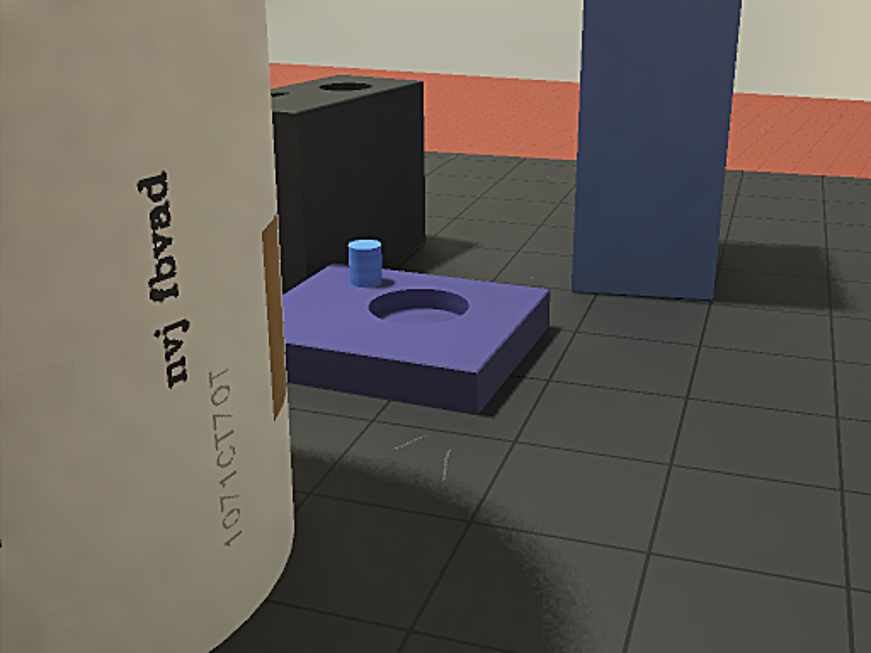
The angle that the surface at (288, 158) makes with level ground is 90°.
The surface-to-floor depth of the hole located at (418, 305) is 0.3 inches.
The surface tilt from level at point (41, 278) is 89°.
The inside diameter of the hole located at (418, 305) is 1.3 inches.
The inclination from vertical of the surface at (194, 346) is 1°.
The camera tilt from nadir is 68°.
